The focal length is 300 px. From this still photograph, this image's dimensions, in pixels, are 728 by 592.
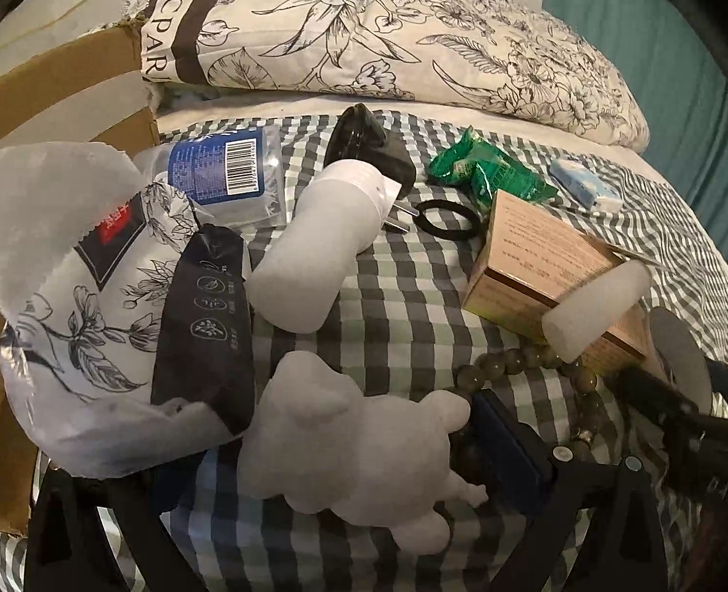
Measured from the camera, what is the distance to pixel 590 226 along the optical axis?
19.0 cm

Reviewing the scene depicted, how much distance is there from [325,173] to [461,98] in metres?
0.311

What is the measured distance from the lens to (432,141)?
0.249 m

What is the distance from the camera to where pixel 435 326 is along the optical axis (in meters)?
0.127

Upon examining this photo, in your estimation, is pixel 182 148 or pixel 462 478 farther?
pixel 182 148

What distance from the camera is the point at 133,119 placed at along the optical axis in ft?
0.394

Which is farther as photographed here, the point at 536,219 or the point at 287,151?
the point at 287,151

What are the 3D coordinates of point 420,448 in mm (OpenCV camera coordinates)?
(16, 42, 74)

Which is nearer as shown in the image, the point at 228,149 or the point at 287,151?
the point at 228,149

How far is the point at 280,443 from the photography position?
0.064m

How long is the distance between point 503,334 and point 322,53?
347 millimetres

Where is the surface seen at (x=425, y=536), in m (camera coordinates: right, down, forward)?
(0.020, 0.071, 0.066)

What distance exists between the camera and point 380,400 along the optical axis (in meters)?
0.084

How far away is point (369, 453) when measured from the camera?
0.070 metres

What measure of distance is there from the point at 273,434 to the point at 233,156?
0.126 meters

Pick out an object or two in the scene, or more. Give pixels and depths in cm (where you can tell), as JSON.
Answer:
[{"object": "floral bag", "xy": [89, 288]}, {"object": "cardboard box", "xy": [42, 118]}, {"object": "water bottle", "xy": [221, 177]}, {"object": "white plush toy", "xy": [356, 449], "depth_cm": 7.0}]

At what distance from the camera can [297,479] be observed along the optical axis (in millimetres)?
66

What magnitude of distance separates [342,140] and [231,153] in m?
0.083
